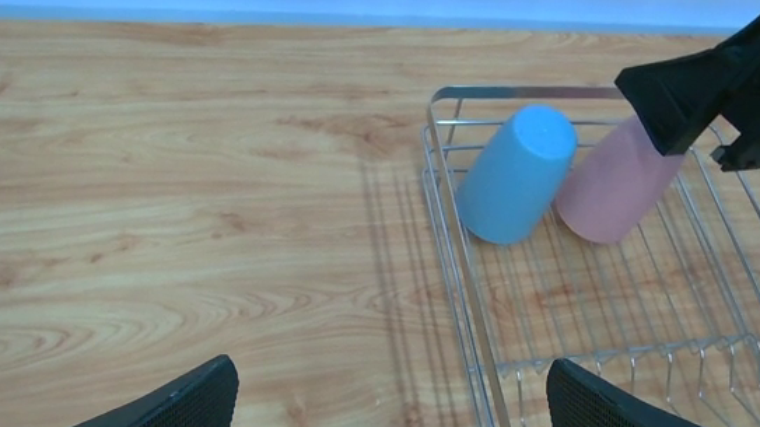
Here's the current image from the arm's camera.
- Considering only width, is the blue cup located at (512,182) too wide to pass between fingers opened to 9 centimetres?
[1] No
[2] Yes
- [1]
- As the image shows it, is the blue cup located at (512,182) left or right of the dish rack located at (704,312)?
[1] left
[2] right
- [1]
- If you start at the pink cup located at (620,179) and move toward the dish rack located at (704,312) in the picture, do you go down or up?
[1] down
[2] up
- [1]
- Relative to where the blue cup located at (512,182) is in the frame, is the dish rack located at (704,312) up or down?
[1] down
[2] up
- [1]
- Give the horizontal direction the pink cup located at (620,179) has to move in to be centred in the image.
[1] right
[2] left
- [2]
